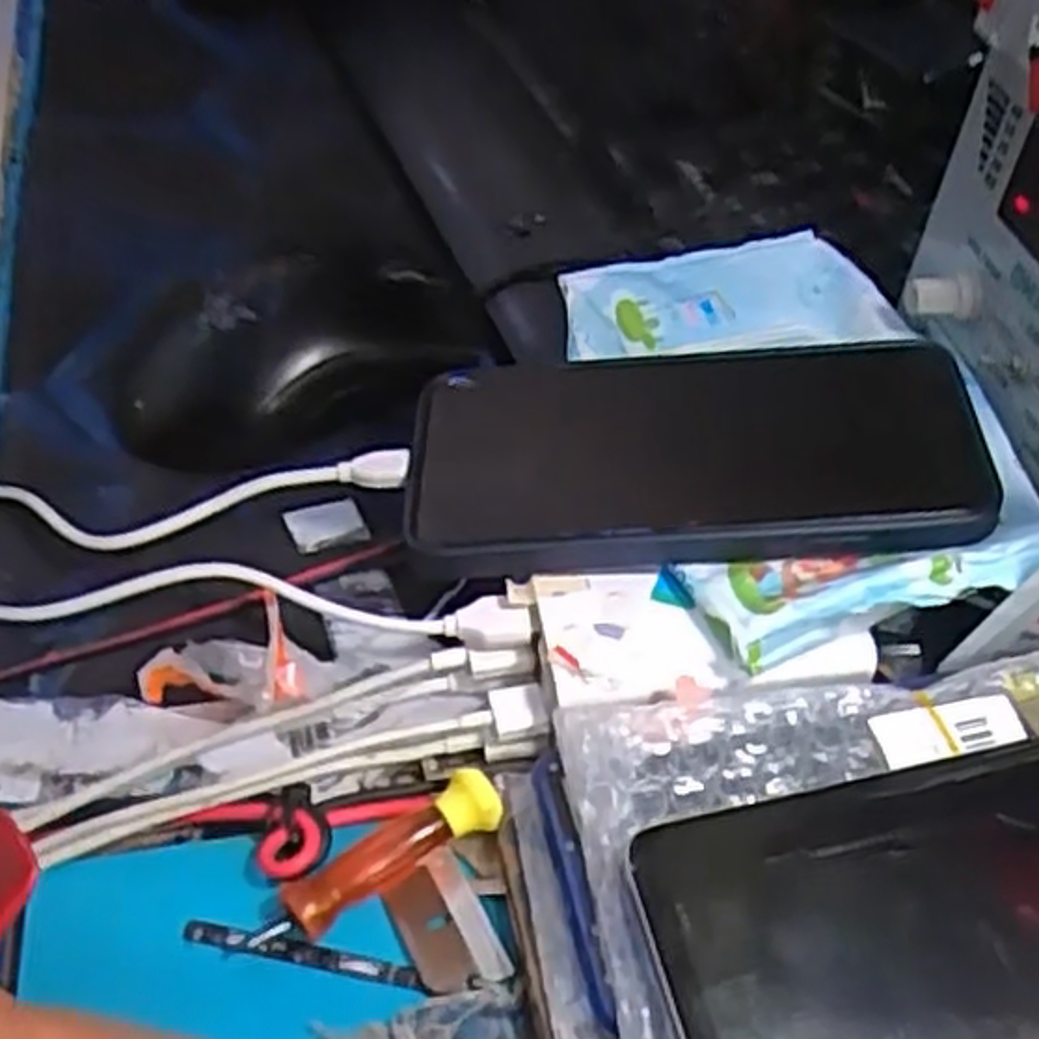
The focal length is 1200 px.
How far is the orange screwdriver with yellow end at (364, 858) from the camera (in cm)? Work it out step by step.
Opposite edges: (246, 942), (498, 789)
Real size parallel to the image plane ≈ 7.0 cm
Apparent size = √((498 - 246)² + (942 - 789)²) = 295 px
Depth = focal length · real size / apparent size = 1200 · 7.0 / 295 = 28.5 cm
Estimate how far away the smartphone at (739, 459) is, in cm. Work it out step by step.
Opposite edges: (404, 478), (986, 440)
Real size parallel to the image plane ≈ 16.7 cm
Apparent size = √((986 - 404)² + (478 - 440)²) = 583 px
Depth = focal length · real size / apparent size = 1200 · 16.7 / 583 = 34.4 cm
